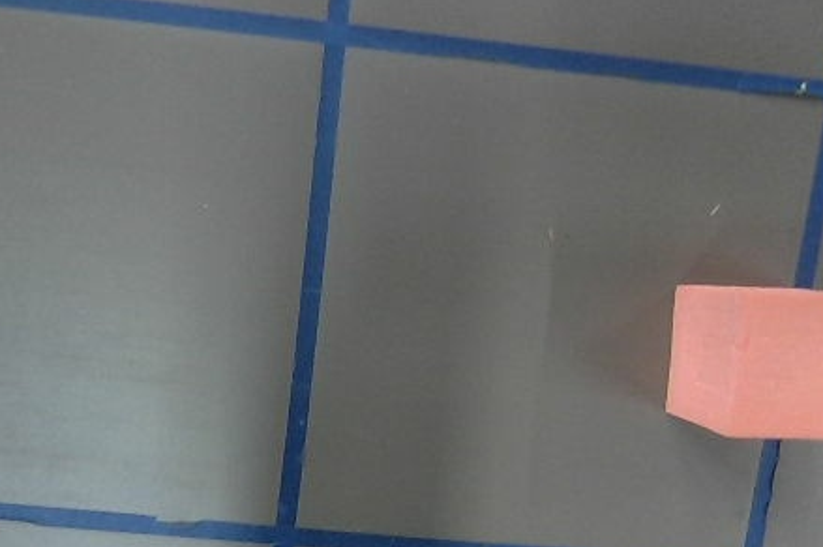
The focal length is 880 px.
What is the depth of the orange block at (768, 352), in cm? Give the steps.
Real span ≈ 6.4 cm
Edge pixels: (762, 437), (774, 290)
Span in the image = √((774 − 762)² + (437 − 290)²) = 147 px
Depth = focal length × real span ÷ span in the image = 880 × 6.4 ÷ 147 = 38.3 cm
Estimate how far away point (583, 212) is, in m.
0.422
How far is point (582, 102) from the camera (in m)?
0.414
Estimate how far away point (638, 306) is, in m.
0.431
